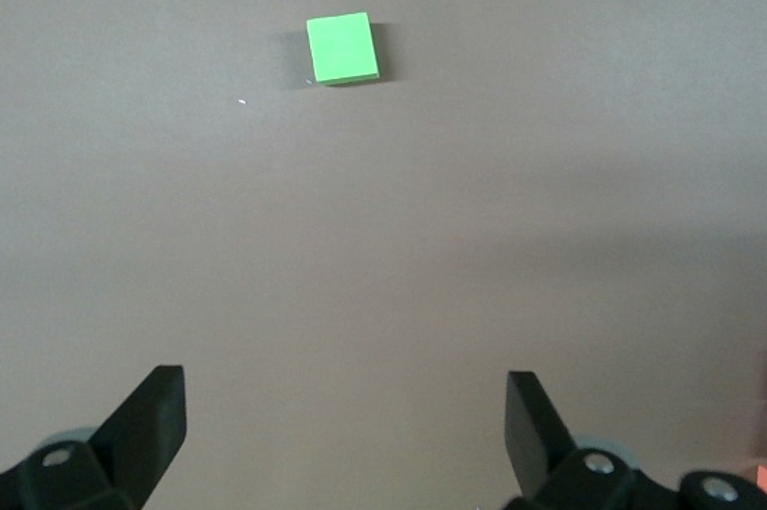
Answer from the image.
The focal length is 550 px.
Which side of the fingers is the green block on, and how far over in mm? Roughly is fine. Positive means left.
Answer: +26
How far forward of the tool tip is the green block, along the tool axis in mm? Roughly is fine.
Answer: 375
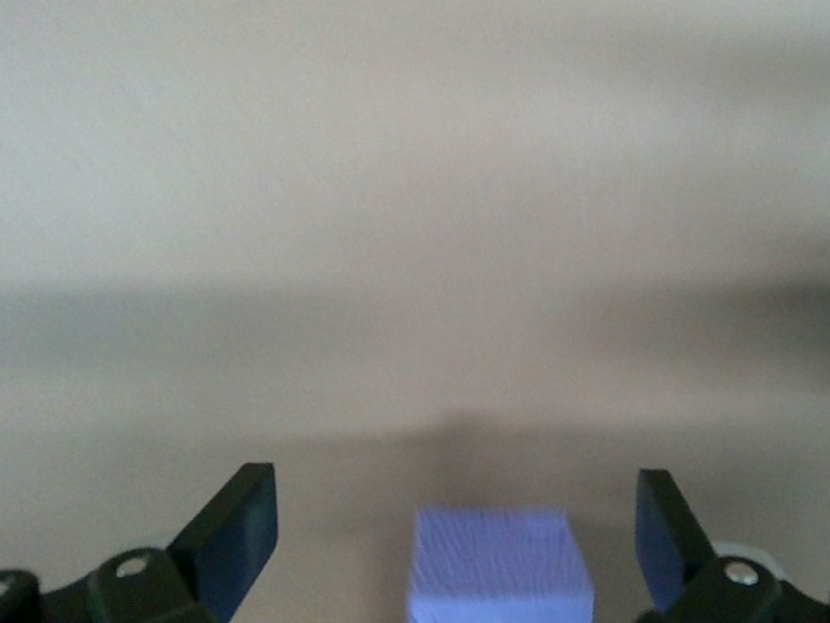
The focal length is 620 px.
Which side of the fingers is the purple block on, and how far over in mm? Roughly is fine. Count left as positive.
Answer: -11
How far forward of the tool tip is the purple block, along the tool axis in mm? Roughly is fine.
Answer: 32
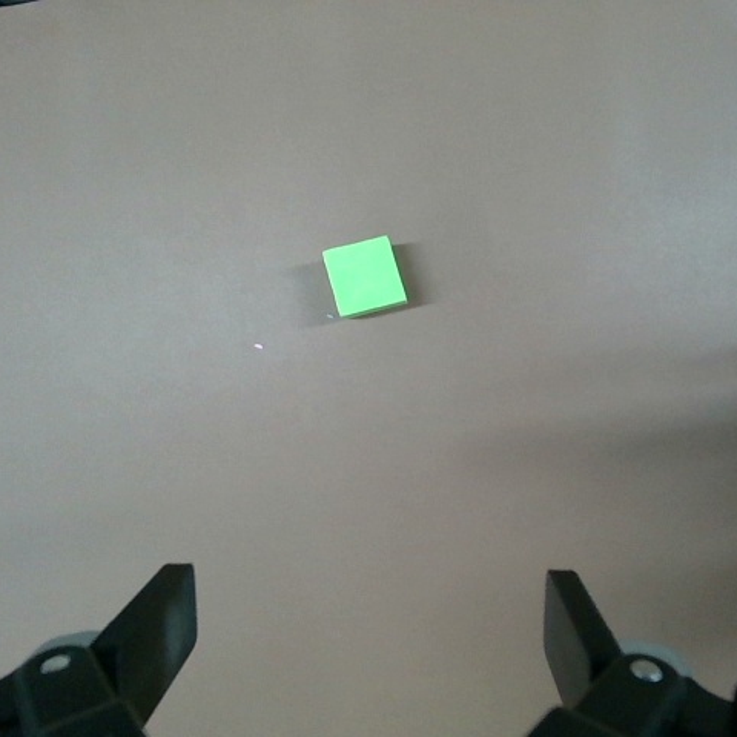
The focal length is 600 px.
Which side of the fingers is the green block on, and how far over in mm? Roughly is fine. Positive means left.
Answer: +28
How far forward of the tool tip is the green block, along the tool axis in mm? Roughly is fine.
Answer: 364
